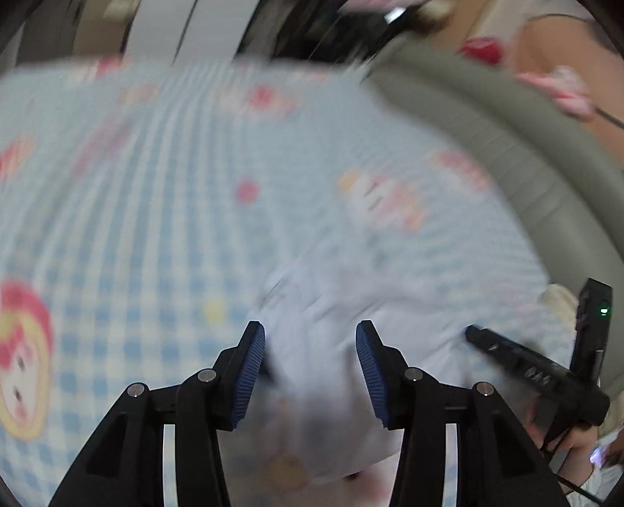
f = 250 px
### Estimate the true distance between the spot at pixel <259, 188> and the spot at pixel <207, 93>. Tell me briefly.
Estimated: 33.6 centimeters.

### Estimate the real-world distance between the spot at pixel <369, 71> and the spot at pixel <121, 128>. Tell me briefly.
Roughly 107.7 centimeters.

### So how far is the spot at pixel <111, 195> from the spot at pixel <486, 292>? Tell me briefly.
About 47.0 centimeters apart.

### What's the depth of the spot at pixel <486, 292> in this frame? Tell me briefly.
Approximately 26.7 centimeters.

### Which has more distance from the camera: the spot at pixel <111, 195> or the spot at pixel <207, 93>? Tell me briefly.
The spot at pixel <207, 93>, by depth.

### The spot at pixel <179, 84> or the spot at pixel <369, 71>, which one's closer? Tell me briefly.
It's the spot at pixel <179, 84>.

### What's the z-distance of the spot at pixel <121, 128> from the camera? Tell me briefly.
Around 28.2 centimeters.

